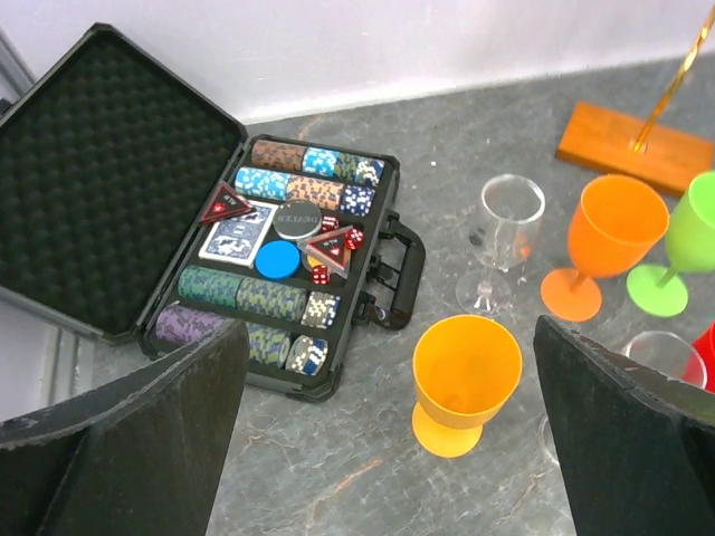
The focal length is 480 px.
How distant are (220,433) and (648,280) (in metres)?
0.599

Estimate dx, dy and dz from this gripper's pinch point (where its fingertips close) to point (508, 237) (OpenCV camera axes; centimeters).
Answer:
(12.9, -4.8, 28.7)

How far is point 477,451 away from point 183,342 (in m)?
0.321

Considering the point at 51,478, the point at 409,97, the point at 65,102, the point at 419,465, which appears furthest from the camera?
the point at 409,97

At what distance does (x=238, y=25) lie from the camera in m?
0.675

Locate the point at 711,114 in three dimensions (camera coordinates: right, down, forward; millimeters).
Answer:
(576, -251, 732)

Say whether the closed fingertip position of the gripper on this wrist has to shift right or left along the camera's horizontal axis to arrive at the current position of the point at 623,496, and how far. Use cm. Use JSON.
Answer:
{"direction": "right", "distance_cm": 3.9}

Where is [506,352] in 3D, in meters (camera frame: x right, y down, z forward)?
(0.121, 0.068, 0.379)

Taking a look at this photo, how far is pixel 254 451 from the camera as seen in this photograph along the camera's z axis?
1.641ft

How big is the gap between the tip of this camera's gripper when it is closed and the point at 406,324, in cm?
41.1

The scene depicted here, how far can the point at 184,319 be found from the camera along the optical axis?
1.686 feet

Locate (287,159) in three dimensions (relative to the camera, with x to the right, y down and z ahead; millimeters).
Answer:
(-89, -141, 636)

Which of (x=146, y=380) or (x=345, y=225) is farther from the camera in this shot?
(x=345, y=225)

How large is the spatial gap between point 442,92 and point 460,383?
21.14 inches

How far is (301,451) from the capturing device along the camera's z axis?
19.57 inches

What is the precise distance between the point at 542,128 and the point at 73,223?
0.643 metres

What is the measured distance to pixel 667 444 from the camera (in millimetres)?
72

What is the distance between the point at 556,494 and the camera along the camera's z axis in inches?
17.96

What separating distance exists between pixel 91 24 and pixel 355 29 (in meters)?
0.345

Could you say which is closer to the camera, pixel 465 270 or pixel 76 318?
pixel 76 318

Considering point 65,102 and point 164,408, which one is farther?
point 65,102

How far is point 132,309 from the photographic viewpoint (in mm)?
536

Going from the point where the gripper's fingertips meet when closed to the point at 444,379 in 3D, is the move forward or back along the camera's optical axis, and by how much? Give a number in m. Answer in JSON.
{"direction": "forward", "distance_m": 0.277}

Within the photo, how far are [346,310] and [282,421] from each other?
0.440 ft

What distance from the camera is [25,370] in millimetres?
574

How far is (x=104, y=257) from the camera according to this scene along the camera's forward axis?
539 millimetres

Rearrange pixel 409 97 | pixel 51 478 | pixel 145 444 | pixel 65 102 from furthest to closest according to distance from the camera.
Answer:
pixel 409 97 > pixel 65 102 > pixel 145 444 > pixel 51 478
